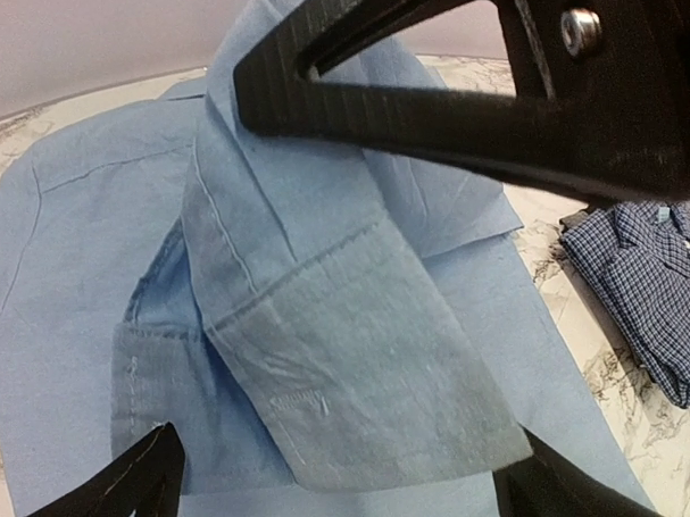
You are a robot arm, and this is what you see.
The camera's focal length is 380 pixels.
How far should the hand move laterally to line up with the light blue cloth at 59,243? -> The left/right gap between the gripper fingers and the light blue cloth at 59,243 measures 22.5 centimeters to the left.
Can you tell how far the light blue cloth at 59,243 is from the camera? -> Along the camera's viewing axis, the light blue cloth at 59,243 is 25.9 centimeters out.
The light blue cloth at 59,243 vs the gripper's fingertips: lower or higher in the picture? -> In the picture, the light blue cloth at 59,243 appears higher than the gripper's fingertips.
